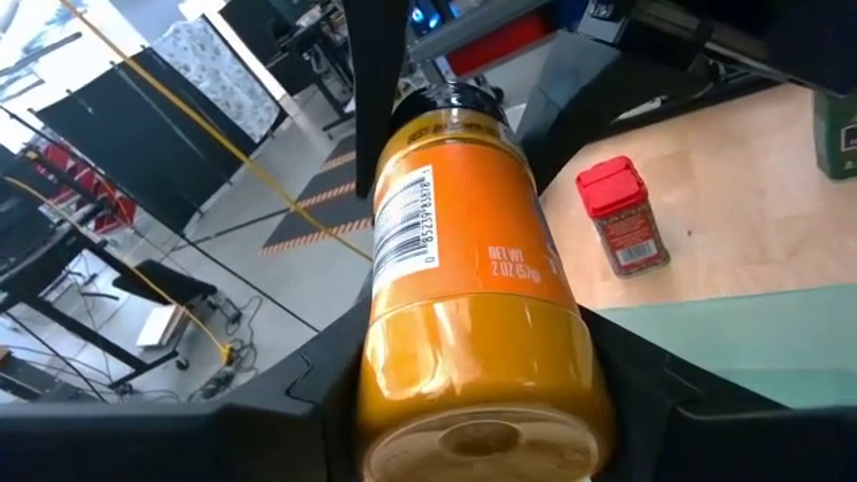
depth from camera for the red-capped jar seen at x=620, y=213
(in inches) Roughly 13.5 in from the viewpoint.
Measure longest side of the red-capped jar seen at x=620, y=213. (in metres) close to 0.099 m
